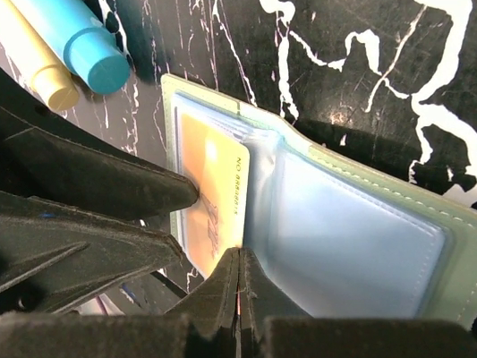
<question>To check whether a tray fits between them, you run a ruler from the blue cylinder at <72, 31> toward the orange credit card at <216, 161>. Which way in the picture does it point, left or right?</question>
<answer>right</answer>
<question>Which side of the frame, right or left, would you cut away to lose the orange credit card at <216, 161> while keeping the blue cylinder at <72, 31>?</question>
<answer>right</answer>
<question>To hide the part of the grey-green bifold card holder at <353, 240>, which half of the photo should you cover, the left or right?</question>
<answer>right</answer>
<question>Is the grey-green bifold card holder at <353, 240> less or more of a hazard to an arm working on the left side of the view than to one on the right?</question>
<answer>less</answer>
